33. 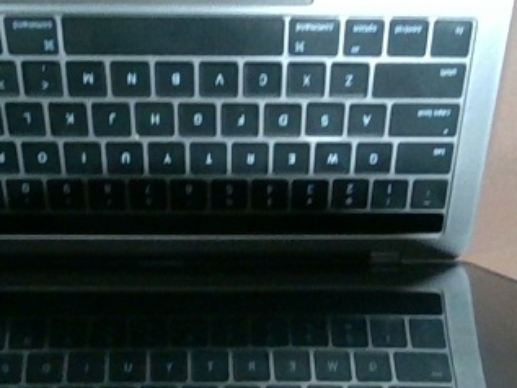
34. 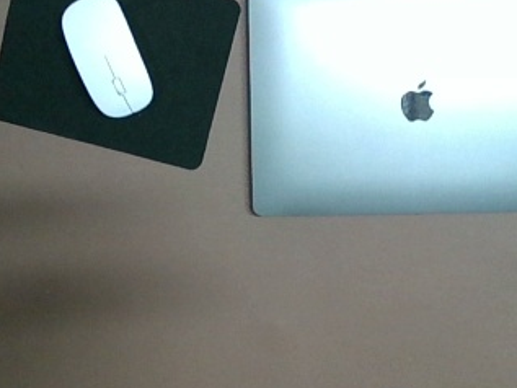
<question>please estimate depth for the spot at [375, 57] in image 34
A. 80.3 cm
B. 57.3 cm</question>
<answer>B. 57.3 cm</answer>
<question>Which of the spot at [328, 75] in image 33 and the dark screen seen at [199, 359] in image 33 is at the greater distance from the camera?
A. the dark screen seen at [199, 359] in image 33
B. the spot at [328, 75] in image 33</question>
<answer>B. the spot at [328, 75] in image 33</answer>
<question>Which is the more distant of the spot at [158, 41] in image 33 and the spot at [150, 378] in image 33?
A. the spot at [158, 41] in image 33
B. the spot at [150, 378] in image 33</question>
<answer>A. the spot at [158, 41] in image 33</answer>
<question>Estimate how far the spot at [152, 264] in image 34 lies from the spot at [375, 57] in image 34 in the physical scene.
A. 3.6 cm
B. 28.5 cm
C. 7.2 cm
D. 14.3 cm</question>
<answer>B. 28.5 cm</answer>
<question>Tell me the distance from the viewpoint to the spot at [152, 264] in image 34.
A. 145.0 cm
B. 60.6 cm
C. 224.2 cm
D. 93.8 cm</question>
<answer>B. 60.6 cm</answer>
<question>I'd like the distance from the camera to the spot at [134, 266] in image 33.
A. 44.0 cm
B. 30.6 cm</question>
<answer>B. 30.6 cm</answer>
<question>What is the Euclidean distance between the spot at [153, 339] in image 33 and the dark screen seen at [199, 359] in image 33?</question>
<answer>2.3 cm</answer>
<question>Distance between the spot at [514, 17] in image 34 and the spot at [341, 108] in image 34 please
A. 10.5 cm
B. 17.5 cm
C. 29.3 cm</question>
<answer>B. 17.5 cm</answer>
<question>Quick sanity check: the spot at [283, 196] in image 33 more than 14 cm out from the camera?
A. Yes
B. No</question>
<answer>A. Yes</answer>
